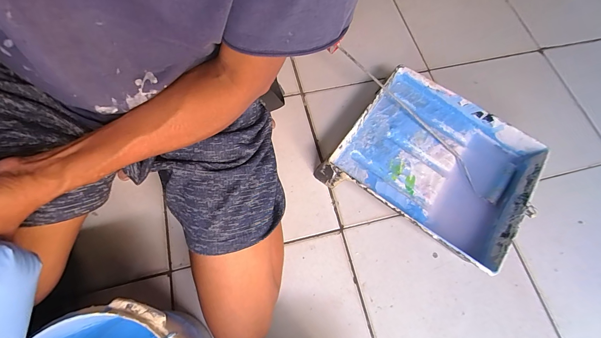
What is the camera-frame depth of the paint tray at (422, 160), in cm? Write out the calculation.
Edge pixels: (362, 112), (524, 217)
Real span parallel to the image plane ≈ 39.4 cm
Span in the image = sqrt((524 - 362)^2 + (217 - 112)^2) = 193 px
Focal length ≈ 280 px
Distance = focal length * real span / span in the image = 280 * 39.4 / 193 = 57.2 cm
